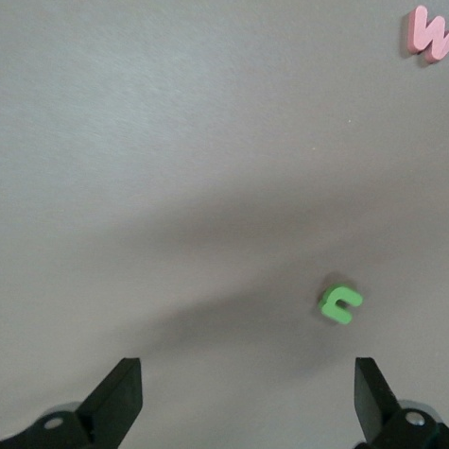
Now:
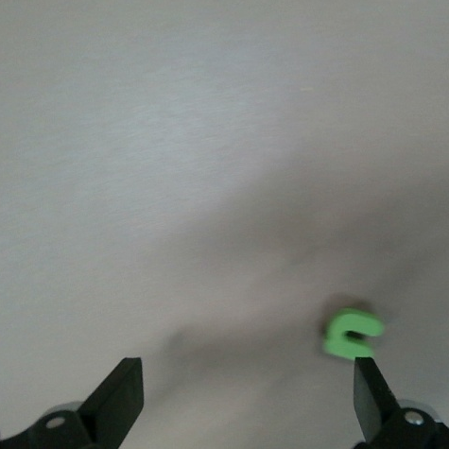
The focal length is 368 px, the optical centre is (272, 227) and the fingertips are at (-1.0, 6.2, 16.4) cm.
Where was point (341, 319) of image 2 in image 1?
[336, 290]
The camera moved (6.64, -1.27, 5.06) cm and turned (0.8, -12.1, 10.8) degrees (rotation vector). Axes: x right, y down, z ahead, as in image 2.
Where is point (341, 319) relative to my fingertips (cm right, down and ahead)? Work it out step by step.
Same point in image 1: (336, 290)
Lens distortion: small
Without the rotation = (336, 290) rotated by (-0.8, 12.1, -10.8) degrees = (433, 278)
Disparity in x = 433 - 341 = 92 px
Pixels from centre = 433 - 272 = 161 px
Depth = (focal length × move right - pixels from centre × move ahead) / disparity = (368 × 6.64 - 161 × 5.06) / 92 = (2443.52 - 814.66) / 92 = 1628.86 / 92 = 17.7 cm
Right of the camera = (x - centre x) × depth / focal length = (341 - 272) × 17.7 / 368 = 3.3 cm
Down from the camera = (y - centre y) × depth / focal length = (319 - 227) × 17.7 / 368 = 4.4 cm
From the fingertips = (right, down, depth) - fingertips = (3.3, 4.4, 17.7) - (-1.0, 6.2, 16.4) = (4.3, -1.8, 1.3) cm
Would the fingertips close on that exact spot? maybe
